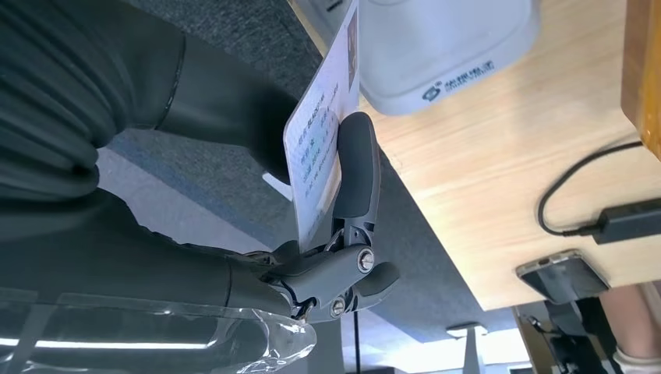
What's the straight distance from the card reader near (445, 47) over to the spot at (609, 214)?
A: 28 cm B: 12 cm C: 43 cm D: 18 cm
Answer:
A
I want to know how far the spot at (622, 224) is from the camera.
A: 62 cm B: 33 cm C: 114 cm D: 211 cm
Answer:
B
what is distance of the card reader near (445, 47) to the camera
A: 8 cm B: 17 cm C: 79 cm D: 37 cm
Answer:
B
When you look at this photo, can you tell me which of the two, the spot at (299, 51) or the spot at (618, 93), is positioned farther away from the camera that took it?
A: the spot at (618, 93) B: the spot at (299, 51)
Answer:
B
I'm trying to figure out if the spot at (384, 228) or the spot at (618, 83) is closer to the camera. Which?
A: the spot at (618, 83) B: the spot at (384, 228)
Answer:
A
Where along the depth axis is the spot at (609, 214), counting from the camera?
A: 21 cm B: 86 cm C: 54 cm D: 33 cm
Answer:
D
